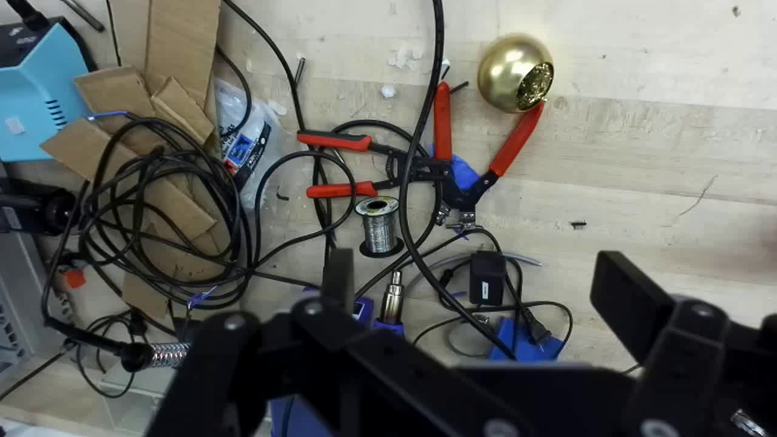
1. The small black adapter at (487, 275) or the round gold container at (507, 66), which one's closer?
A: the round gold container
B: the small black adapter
A
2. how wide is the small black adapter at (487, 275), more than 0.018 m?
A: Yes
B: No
A
